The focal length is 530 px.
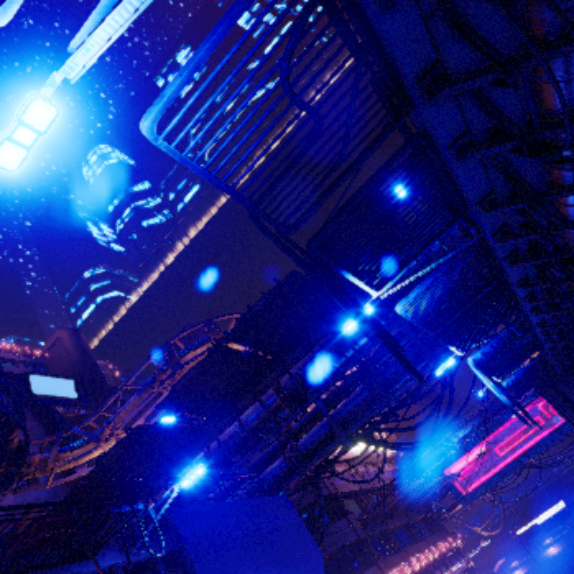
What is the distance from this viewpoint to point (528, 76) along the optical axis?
255 inches

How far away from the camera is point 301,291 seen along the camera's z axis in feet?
72.2

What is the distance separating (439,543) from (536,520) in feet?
39.2

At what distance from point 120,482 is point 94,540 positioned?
14900 millimetres

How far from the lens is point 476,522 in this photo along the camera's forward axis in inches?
2642

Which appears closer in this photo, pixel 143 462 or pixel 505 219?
pixel 505 219

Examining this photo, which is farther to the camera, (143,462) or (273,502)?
(143,462)

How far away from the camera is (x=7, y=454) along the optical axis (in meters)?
23.2

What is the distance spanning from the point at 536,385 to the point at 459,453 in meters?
21.1

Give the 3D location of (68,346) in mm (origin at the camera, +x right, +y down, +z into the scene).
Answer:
(-30019, 8295, 69734)

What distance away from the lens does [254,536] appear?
17.5m

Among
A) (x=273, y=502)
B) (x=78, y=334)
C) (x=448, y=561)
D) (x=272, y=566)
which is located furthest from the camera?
(x=78, y=334)

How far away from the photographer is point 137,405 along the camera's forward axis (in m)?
30.9

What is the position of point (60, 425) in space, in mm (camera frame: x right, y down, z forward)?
(-21084, 12903, 46752)

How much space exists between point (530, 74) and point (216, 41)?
12.6 ft

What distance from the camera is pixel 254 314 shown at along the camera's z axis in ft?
67.0

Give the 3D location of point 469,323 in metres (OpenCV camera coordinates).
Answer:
(4.91, 1.05, 14.61)

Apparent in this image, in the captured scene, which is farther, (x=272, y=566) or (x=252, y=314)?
(x=252, y=314)

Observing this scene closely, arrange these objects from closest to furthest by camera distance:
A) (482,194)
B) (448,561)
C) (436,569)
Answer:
(482,194) → (436,569) → (448,561)

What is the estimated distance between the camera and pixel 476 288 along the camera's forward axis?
42.4 ft

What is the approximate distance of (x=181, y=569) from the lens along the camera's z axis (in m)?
14.4

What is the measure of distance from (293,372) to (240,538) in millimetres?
8926

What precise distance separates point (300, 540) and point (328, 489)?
13258 millimetres
